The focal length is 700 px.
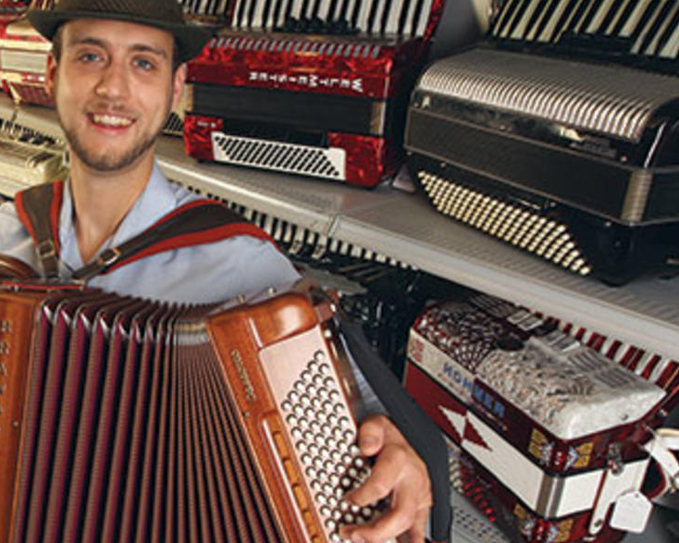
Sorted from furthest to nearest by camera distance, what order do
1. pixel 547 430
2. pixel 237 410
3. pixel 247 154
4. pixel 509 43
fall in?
pixel 247 154 → pixel 509 43 → pixel 547 430 → pixel 237 410

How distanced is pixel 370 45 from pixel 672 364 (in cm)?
86

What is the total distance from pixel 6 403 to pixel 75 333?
15cm

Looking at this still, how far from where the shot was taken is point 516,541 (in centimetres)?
134

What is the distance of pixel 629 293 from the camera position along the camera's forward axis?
1.13 meters

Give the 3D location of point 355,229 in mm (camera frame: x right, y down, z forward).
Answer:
(30, -81, 1400)

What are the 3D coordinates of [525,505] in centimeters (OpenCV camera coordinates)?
(33, 42, 127)

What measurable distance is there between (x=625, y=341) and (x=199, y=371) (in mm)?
621

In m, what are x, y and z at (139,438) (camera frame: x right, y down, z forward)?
(-0.32, 0.26, 1.08)

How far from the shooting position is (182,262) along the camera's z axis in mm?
1467

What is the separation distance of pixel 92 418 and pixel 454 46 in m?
1.17

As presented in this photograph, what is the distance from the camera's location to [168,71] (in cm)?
142

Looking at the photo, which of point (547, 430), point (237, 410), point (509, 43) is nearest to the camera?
point (237, 410)

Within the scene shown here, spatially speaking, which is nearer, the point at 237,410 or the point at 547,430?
the point at 237,410

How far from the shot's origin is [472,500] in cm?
147

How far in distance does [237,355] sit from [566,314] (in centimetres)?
52

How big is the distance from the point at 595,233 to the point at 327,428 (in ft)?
1.62

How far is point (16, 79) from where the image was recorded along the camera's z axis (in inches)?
102

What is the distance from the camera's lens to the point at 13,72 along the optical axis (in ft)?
8.52

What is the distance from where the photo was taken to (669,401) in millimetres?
1303

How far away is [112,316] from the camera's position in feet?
3.57

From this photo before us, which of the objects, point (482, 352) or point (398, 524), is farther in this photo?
point (482, 352)

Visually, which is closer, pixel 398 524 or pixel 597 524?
pixel 398 524
